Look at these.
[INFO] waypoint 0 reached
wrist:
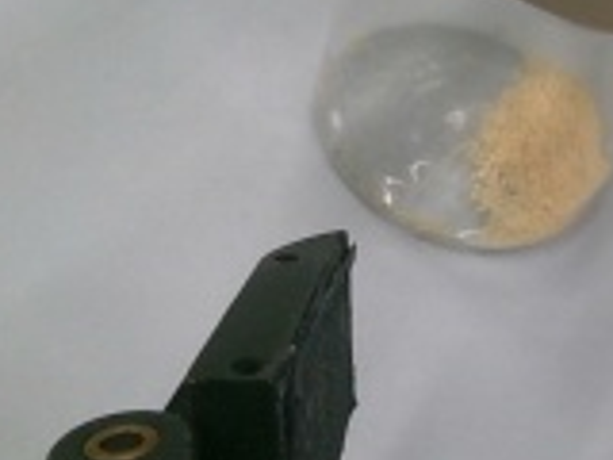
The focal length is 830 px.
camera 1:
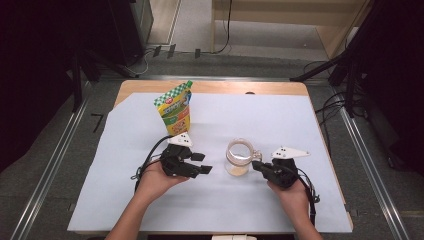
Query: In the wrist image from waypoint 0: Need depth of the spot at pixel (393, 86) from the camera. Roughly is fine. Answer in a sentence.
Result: The spot at pixel (393, 86) has a depth from the camera of 181 mm.
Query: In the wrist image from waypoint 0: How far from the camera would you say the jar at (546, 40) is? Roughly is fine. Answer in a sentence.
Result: Looking through the camera, the jar at (546, 40) is about 154 mm away.
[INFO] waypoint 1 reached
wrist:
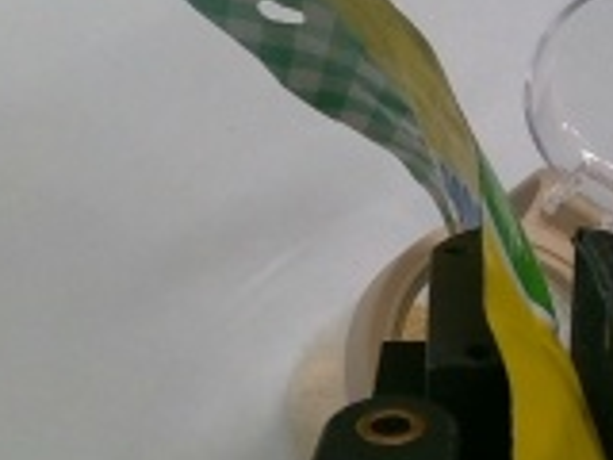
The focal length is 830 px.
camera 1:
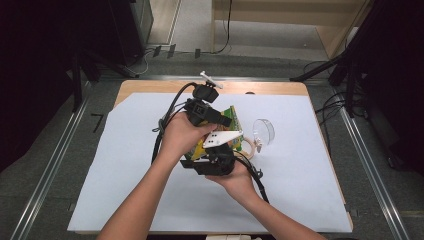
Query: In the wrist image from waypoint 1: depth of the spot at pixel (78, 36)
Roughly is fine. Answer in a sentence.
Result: The estimated depth of the spot at pixel (78, 36) from the camera is 311 mm.
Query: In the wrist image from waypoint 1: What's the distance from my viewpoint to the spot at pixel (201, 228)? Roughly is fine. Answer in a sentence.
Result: The spot at pixel (201, 228) lies at roughly 297 mm from the camera.
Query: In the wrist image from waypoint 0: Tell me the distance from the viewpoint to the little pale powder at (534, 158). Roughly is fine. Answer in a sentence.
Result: From where the picture was taken, the little pale powder at (534, 158) is about 179 mm away.
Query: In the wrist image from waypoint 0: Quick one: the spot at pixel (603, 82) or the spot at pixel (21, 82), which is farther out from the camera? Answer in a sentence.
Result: Given the spot at pixel (21, 82) and the spot at pixel (603, 82), the farther one from the lens is the spot at pixel (21, 82).
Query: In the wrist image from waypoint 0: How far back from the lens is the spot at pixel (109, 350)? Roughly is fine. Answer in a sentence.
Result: Along the camera's viewing axis, the spot at pixel (109, 350) is 177 mm out.
